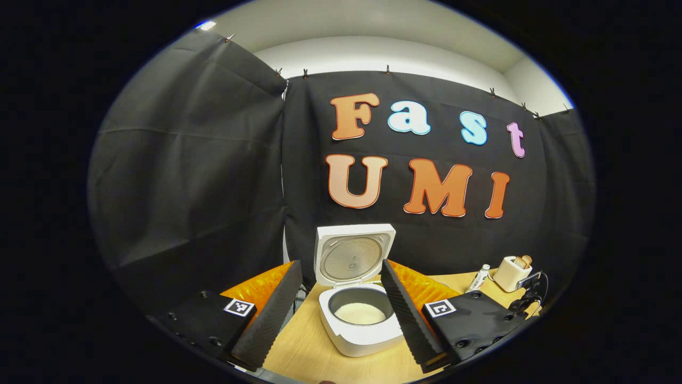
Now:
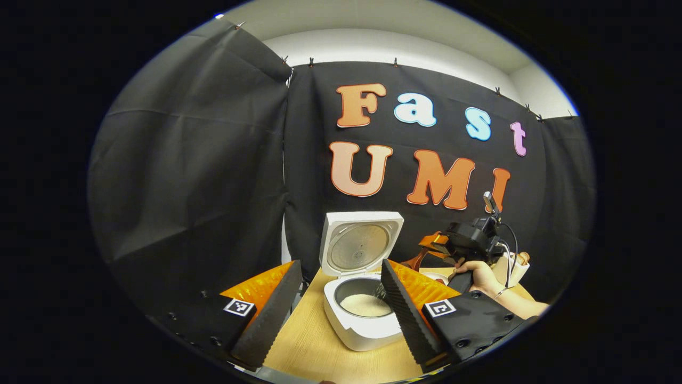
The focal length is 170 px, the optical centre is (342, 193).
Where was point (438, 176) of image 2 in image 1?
[434, 184]
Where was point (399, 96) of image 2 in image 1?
[392, 105]
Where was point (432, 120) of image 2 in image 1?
[427, 128]
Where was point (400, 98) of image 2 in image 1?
[394, 107]
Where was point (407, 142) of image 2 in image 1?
[402, 151]
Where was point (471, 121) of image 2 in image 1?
[466, 126]
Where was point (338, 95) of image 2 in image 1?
[332, 107]
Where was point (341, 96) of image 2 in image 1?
[335, 108]
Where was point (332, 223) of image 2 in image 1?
[322, 237]
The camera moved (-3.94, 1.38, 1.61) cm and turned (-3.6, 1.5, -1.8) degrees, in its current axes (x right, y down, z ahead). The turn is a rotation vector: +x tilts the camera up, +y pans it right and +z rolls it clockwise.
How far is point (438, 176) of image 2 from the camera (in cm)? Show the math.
Match in image 1: (434, 184)
Lens distortion: too large to triangulate
Estimated depth ~ 78.4 cm
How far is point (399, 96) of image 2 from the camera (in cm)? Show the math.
Match in image 1: (392, 105)
Lens distortion: too large to triangulate
Estimated depth ~ 76.1 cm
